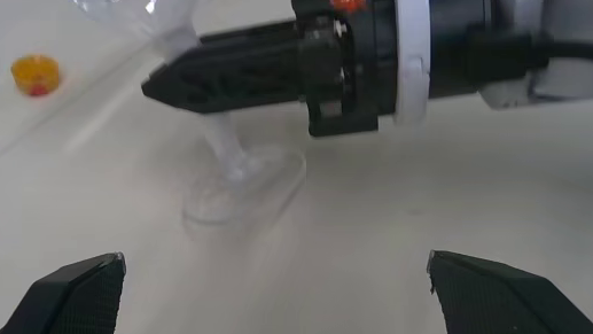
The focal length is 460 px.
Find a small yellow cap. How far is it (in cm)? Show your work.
Position in the image: (34, 72)
Edges: (13, 75), (60, 75)
Apparent size = 60 - 13 = 47 px
Real size ≈ 2.9 cm
Depth = focal length × real size / apparent size = 460 × 2.9 / 47 = 28.4 cm
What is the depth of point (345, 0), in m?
0.15
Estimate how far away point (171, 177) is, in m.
0.25
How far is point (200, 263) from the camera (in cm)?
22.0
